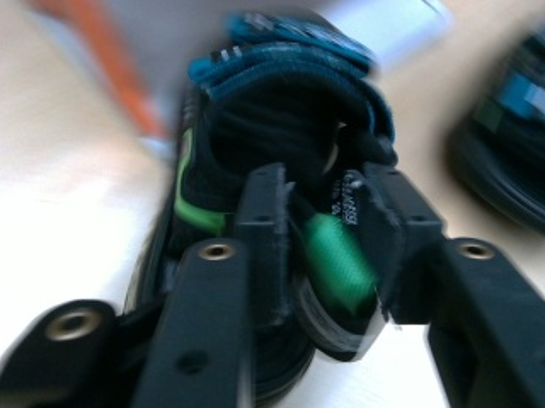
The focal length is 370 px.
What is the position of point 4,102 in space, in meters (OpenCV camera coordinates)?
(-0.139, -0.053, 0.202)

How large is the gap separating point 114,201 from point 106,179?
13 millimetres

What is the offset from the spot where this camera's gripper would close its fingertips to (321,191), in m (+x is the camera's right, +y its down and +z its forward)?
(0.005, 0.000, 0.026)

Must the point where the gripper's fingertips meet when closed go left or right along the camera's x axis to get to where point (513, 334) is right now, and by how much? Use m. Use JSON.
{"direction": "right", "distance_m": 0.023}

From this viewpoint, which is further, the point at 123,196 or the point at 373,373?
the point at 123,196

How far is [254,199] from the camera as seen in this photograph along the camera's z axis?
3.65 inches

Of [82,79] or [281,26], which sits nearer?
[281,26]

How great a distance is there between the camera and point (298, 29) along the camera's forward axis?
15.2 centimetres

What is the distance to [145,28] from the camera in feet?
0.74

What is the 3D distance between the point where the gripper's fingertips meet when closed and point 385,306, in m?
0.04

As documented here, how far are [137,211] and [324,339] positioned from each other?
118 mm

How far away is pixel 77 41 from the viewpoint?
0.697 ft

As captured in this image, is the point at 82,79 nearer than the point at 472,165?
No

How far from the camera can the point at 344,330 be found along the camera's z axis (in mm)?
94

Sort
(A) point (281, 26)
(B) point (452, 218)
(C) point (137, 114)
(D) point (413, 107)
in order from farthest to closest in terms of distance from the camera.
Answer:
1. (D) point (413, 107)
2. (B) point (452, 218)
3. (C) point (137, 114)
4. (A) point (281, 26)

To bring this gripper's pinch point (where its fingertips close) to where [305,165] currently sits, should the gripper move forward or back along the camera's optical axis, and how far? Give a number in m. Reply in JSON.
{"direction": "forward", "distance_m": 0.028}

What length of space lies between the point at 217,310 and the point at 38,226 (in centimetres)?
14.8

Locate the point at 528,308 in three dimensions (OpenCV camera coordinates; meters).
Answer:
(0.042, 0.017, 0.057)

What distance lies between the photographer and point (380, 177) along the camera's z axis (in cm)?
9.9

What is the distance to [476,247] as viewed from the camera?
7.4cm

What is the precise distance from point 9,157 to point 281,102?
0.14 metres

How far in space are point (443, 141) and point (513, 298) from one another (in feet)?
0.62

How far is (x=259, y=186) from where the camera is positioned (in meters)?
0.10

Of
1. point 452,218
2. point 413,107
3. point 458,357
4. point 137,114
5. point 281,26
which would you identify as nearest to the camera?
point 458,357

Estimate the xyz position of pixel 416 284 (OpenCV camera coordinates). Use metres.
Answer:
(0.033, 0.018, 0.081)

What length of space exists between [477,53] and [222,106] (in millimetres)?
242

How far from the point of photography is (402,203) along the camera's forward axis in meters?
0.09
